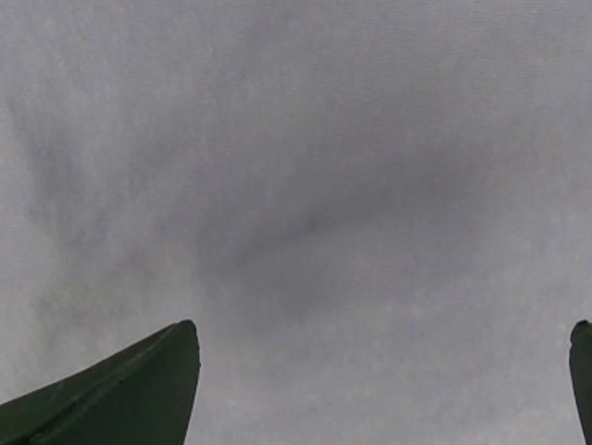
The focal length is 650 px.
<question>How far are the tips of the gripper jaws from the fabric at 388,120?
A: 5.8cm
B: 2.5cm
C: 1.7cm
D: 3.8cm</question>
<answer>A</answer>
